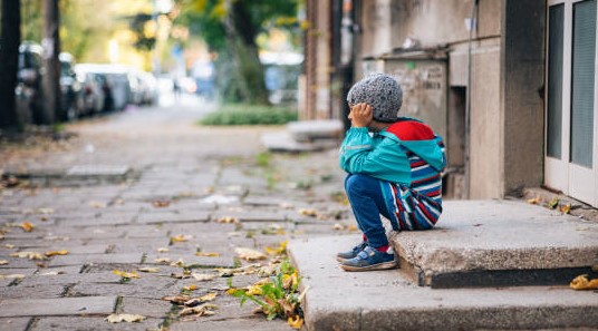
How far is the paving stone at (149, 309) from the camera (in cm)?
459.4
